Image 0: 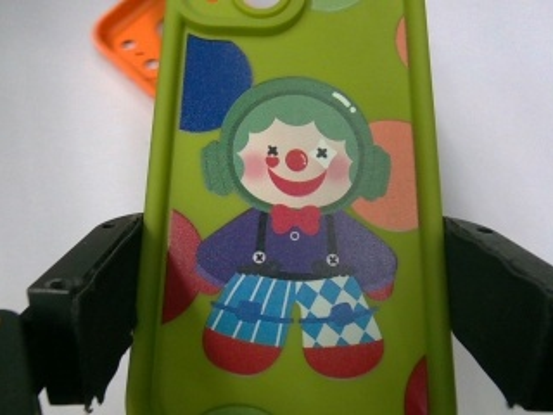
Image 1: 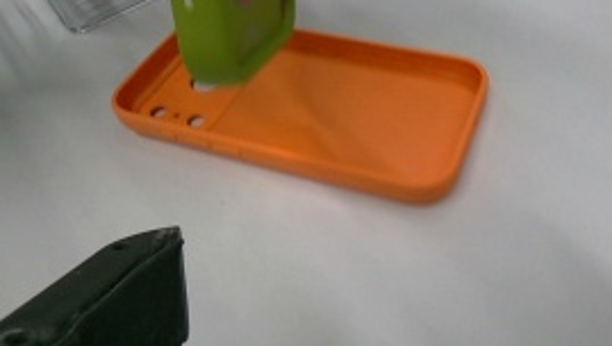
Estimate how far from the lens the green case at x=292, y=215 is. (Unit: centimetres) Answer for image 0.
8.3

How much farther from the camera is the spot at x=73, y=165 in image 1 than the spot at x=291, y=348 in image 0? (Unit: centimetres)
15.3

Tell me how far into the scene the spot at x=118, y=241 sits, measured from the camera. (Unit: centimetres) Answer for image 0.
7.3

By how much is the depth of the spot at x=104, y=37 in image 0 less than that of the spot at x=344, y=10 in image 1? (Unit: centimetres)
6.0

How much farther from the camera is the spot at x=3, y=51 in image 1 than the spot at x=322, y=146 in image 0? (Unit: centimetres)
21.5

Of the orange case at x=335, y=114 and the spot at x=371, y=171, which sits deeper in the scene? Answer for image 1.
orange case at x=335, y=114

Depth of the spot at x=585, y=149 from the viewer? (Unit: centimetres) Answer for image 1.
17.8

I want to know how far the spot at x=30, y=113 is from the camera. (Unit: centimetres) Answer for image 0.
19.7

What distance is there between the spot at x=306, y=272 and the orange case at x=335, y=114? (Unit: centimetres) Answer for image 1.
7.4

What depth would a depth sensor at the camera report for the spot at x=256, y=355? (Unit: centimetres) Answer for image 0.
7.5

